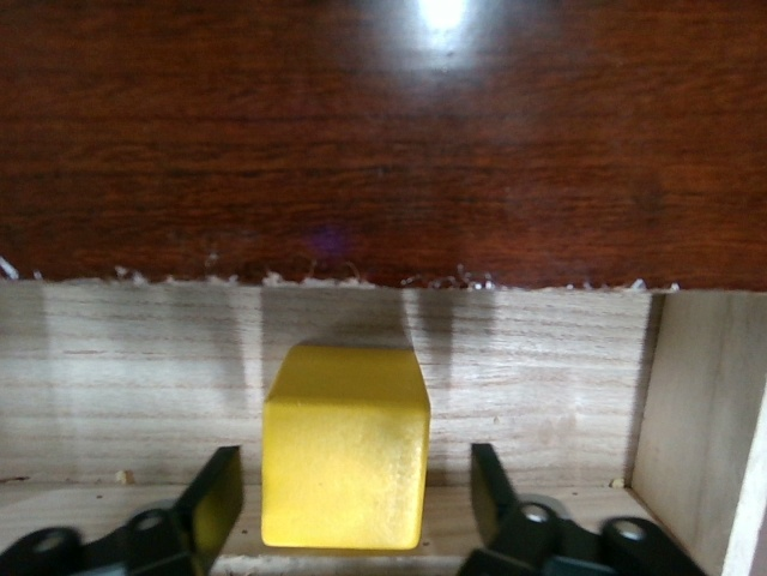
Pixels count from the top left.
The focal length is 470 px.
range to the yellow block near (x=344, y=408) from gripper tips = 4 centimeters
